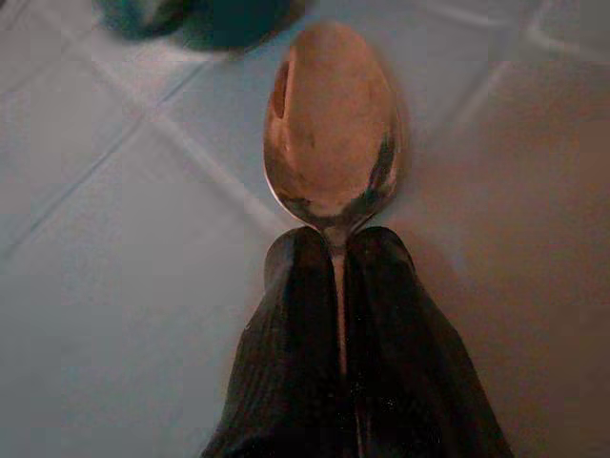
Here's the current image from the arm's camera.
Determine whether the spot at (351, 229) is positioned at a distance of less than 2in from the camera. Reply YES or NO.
NO
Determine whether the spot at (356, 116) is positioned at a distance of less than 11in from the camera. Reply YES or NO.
YES
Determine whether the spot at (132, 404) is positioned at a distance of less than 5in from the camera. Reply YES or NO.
YES
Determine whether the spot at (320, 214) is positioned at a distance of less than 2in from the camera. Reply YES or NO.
NO
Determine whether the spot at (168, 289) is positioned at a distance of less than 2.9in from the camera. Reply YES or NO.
NO
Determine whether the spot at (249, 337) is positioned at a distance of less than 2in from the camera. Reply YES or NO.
NO
